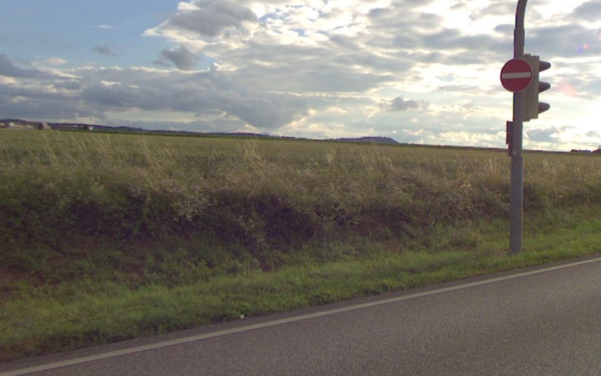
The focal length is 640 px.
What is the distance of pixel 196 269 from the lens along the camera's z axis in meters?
9.70

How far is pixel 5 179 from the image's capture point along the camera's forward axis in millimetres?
9829

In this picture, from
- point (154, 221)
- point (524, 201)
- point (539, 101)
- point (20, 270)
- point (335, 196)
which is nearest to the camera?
point (20, 270)

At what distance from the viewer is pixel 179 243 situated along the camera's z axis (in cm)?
1040

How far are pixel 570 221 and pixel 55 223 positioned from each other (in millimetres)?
13201

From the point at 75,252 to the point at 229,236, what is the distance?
2.66m

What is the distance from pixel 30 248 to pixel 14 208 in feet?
2.03

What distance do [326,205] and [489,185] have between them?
20.0 feet

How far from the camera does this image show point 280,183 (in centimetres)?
1189

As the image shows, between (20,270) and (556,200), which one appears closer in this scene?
(20,270)

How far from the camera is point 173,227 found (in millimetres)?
10651

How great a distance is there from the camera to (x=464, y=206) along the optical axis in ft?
50.1

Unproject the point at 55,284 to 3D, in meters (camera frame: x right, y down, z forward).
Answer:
(-3.26, 1.24, 8.74)

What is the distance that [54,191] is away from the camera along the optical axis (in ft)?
32.2

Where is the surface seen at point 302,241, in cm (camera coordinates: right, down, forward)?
(4, 95, 1178)

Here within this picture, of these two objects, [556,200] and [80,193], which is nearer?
[80,193]

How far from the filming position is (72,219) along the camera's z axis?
388 inches

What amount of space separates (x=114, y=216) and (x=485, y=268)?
5683 mm

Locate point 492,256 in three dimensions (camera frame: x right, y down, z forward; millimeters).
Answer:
(3041, 1044, 10064)

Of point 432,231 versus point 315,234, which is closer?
point 315,234

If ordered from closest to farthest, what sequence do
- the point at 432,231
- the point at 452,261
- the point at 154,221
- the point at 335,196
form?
the point at 452,261, the point at 154,221, the point at 335,196, the point at 432,231

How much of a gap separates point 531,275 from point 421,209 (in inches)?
226

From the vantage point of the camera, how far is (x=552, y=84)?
1119 cm
